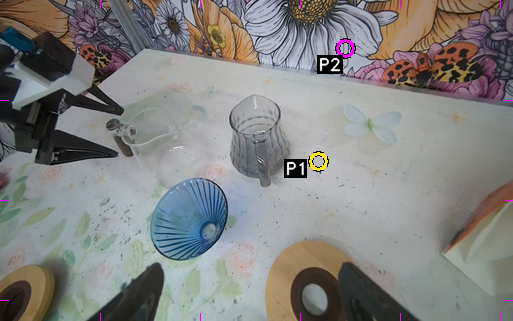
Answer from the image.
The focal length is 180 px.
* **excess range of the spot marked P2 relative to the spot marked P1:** 0.087 metres.
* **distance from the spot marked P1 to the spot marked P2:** 0.276 metres.
